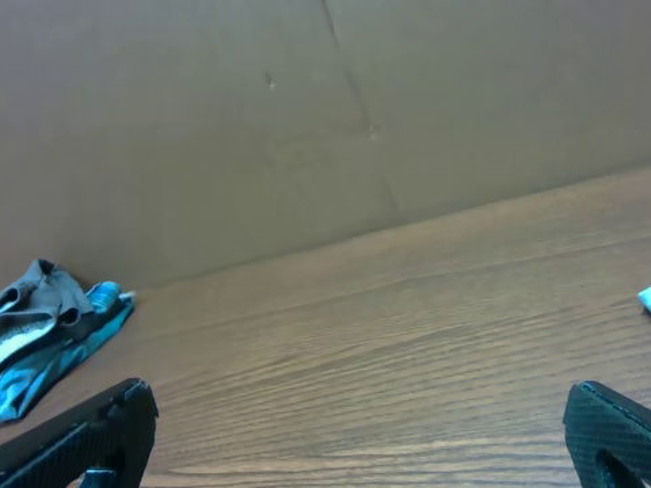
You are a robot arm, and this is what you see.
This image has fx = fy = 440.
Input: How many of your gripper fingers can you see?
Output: Two of my gripper fingers are visible.
Input: Depth-wise, the spot at pixel x=326, y=435 or the spot at pixel x=585, y=174: which comes first? Answer in JSON.
Output: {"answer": "spot at pixel x=326, y=435"}
Input: I need to know: is the spot at pixel x=209, y=415 over 1000 mm from the camera? Answer in JSON.
Output: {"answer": false}
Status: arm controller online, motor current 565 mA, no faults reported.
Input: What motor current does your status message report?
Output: 565 mA
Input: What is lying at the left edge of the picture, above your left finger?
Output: It is a crumpled piece of blue and dark grey fabric.
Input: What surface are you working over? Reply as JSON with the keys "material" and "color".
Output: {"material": "wood grain", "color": "brown"}
Input: Of the spot at pixel x=624, y=244 and the brown cardboard wall at pixel x=269, y=122, which has the smaller depth? Answer in JSON.
Output: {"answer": "spot at pixel x=624, y=244"}
Input: Tell me the distance between the camera and the spot at pixel x=319, y=95. (Unit: millimetres) Answer in JSON.
Output: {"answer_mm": 585}
